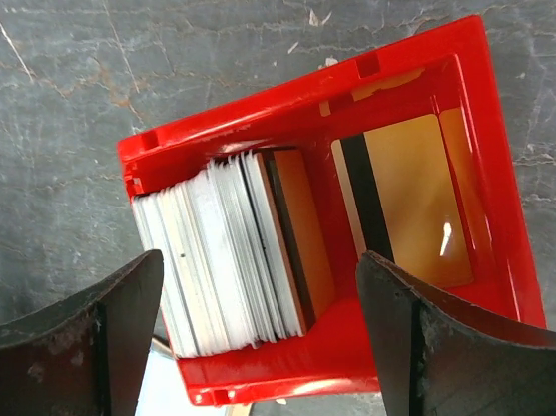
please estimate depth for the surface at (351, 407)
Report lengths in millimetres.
About 232 mm.

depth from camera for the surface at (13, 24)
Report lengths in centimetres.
The surface at (13, 24) sits about 27 cm away.

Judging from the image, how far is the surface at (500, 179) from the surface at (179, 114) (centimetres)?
Roughly 18 cm in a straight line.

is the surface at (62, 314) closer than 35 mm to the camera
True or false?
False.

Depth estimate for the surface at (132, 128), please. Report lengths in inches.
Roughly 10 in.

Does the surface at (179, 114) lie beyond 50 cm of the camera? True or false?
False.

